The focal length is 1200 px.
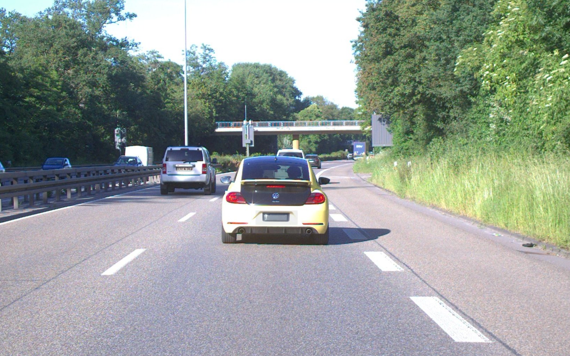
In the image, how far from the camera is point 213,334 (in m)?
10.1

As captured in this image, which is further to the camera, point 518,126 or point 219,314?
point 518,126

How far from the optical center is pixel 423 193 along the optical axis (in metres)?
39.4

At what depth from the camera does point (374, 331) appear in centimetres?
1042

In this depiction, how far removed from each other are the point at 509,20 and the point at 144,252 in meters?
29.3

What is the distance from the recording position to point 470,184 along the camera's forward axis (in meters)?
30.0

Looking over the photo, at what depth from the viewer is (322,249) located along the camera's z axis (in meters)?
18.9

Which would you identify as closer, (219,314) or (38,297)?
(219,314)

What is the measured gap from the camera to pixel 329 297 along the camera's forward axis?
12.8m

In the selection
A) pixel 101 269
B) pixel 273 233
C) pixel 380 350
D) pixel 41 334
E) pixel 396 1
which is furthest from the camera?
pixel 396 1

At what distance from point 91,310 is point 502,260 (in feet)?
25.1

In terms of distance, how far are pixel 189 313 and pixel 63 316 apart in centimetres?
117

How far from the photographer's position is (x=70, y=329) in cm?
1027

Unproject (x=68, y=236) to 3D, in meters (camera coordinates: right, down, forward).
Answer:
(-3.77, 1.02, 20.96)

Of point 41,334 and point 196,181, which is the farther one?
point 196,181

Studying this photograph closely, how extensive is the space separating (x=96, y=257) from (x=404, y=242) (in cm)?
574

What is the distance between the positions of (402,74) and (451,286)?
46351mm

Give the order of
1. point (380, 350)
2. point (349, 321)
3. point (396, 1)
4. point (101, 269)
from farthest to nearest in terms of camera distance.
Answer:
point (396, 1) > point (101, 269) > point (349, 321) > point (380, 350)

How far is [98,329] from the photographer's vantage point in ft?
34.1

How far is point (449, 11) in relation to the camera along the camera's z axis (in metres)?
50.7

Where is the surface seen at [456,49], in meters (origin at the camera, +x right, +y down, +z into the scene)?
(7.14, -5.30, 50.19)

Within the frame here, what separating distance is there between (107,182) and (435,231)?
2454 centimetres

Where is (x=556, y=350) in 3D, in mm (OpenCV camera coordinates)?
(2141, 1354, 9545)
